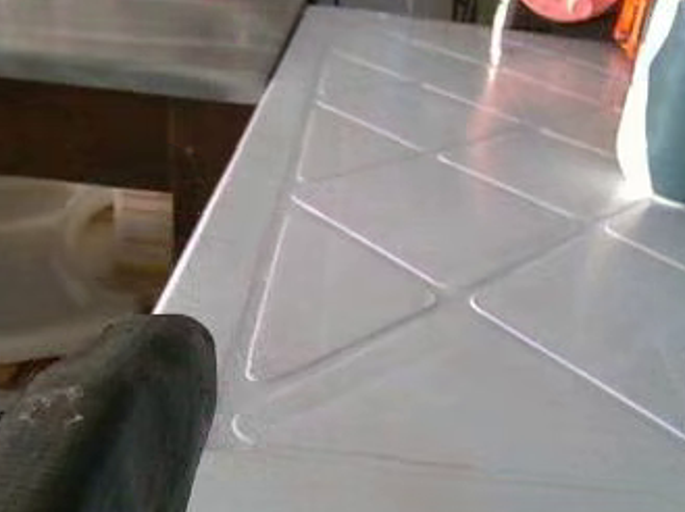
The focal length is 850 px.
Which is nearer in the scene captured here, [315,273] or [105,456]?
[105,456]

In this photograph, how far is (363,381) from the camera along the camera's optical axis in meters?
0.234

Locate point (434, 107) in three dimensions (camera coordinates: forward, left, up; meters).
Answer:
(0.523, -0.057, 0.092)

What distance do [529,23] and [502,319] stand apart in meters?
0.623

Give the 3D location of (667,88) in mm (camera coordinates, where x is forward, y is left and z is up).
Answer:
(373, -146, 76)

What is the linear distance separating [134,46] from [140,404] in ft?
1.753

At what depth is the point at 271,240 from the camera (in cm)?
31.5

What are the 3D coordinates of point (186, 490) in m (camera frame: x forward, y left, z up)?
(0.097, 0.018, -0.027)

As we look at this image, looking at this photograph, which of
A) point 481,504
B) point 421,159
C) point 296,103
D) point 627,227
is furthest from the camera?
point 296,103

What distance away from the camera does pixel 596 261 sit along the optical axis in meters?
0.327

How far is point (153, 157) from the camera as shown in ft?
1.895

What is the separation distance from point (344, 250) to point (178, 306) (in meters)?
0.074

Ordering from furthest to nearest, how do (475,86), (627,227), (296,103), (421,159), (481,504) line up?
(475,86), (296,103), (421,159), (627,227), (481,504)

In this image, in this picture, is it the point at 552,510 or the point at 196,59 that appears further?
the point at 196,59

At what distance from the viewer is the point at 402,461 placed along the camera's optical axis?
0.203m

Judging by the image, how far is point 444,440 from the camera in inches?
8.37

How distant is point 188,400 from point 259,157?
31.3 centimetres

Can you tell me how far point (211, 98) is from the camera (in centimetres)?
54.7

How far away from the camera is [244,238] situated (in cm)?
31.5

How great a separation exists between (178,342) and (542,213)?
0.975ft

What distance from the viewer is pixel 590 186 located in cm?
41.2

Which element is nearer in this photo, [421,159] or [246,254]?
[246,254]

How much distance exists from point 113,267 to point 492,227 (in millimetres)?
841
